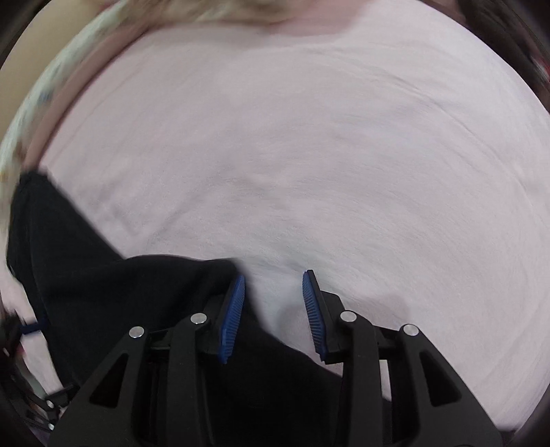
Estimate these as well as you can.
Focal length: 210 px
Which lies at the greater depth: the spot at pixel 364,58 or the spot at pixel 271,181? Answer in a sentence.
=> Measured from the camera, the farther of the spot at pixel 364,58 and the spot at pixel 271,181 is the spot at pixel 364,58.
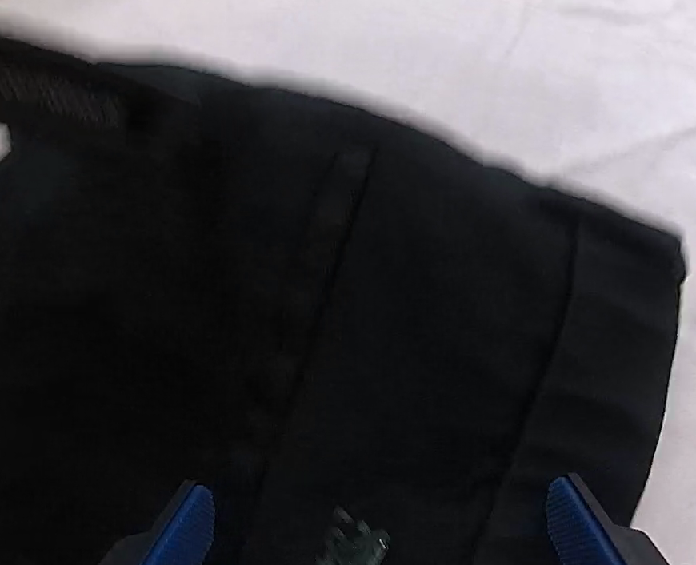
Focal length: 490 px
Which lies at the greater depth: the spot at pixel 142,192 or the spot at pixel 434,71? Answer in a sentence.
=> Measured from the camera, the farther of the spot at pixel 142,192 and the spot at pixel 434,71 is the spot at pixel 434,71.
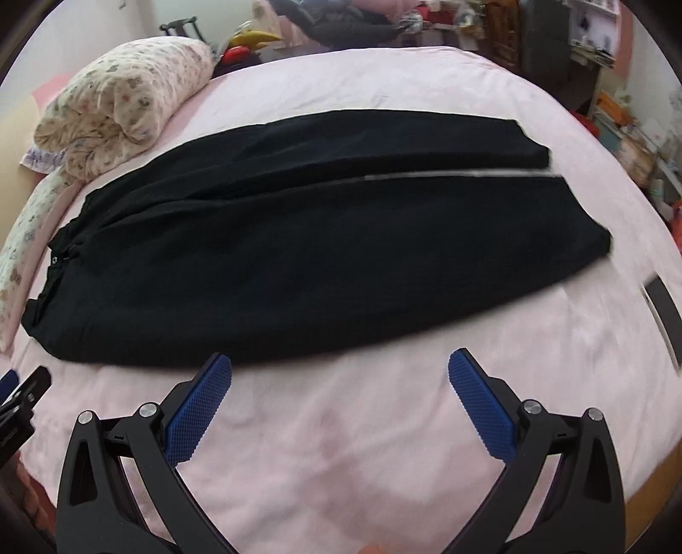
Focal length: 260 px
Which lies at the greater depth: the spot at pixel 281,380 or the spot at pixel 281,66? Answer in a sentence.
=> Measured from the camera, the farther of the spot at pixel 281,380 and the spot at pixel 281,66 is the spot at pixel 281,66.
